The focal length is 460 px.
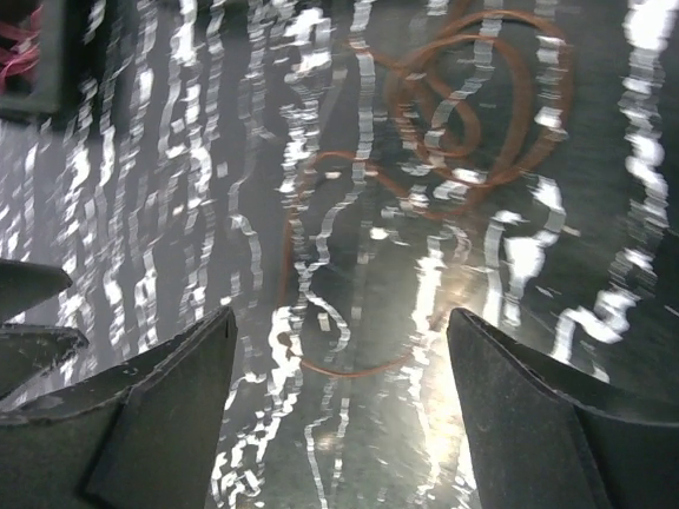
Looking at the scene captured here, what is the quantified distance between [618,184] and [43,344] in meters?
0.268

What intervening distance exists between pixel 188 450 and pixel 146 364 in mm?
23

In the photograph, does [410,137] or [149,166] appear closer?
[410,137]

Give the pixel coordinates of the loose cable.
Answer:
[472, 101]

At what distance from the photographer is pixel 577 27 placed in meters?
0.201

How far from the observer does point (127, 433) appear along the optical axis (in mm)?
75

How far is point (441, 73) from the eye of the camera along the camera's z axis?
239 millimetres

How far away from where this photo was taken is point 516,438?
9.0 cm

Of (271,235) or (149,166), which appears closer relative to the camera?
(271,235)

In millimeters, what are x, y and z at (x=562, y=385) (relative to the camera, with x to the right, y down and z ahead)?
(40, 24, 82)

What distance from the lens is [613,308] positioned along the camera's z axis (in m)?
0.191

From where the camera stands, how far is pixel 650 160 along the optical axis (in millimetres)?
185

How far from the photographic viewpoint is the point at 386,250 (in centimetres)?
25.7

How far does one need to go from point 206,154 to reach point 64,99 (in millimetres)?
203

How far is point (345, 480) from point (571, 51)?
25.5 cm

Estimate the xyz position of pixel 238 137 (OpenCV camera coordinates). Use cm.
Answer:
(-7.2, -8.4, 33.1)

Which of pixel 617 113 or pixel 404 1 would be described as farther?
pixel 404 1

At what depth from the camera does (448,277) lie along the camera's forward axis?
0.773 ft
